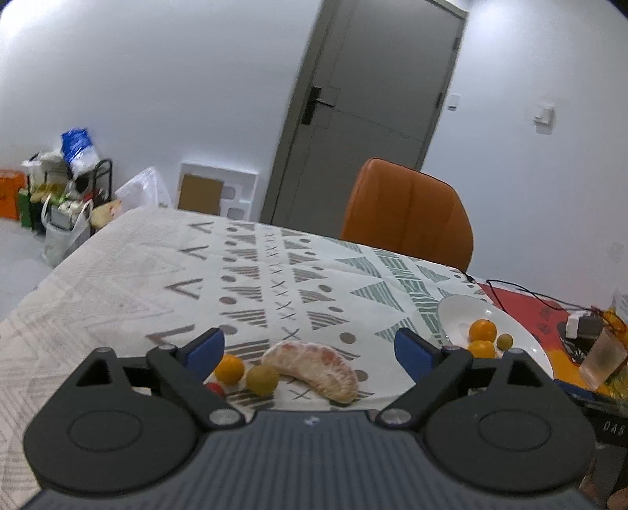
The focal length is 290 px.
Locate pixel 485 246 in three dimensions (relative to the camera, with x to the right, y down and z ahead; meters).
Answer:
(0.774, -0.071, 1.131)

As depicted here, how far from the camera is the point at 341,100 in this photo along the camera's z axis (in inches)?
57.60

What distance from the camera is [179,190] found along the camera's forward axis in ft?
5.005

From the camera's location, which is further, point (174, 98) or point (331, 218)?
point (331, 218)

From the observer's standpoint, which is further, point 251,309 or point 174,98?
point 174,98

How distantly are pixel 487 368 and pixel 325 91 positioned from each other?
5.489 feet

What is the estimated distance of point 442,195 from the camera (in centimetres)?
84.9

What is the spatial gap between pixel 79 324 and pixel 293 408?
0.689 ft

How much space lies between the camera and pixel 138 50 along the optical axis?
111.9 cm

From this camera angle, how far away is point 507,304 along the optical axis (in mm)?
545

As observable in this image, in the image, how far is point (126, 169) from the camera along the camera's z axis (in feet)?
4.779

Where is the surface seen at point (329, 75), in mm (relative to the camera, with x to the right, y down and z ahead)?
(99, -1038, 1384)

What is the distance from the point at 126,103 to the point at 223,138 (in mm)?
676

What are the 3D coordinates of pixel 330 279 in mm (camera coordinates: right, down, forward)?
(27, 23, 409)

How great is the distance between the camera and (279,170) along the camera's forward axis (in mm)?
1620

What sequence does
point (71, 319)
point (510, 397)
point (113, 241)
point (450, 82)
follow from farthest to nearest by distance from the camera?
point (450, 82) > point (113, 241) > point (71, 319) > point (510, 397)

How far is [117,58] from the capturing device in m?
1.108

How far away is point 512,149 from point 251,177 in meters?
1.372

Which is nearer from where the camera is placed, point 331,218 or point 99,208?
point 99,208

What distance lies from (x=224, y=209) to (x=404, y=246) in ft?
3.752

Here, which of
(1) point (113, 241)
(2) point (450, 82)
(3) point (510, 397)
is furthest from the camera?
(2) point (450, 82)

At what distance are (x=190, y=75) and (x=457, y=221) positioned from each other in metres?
1.513

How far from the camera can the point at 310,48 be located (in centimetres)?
129.1
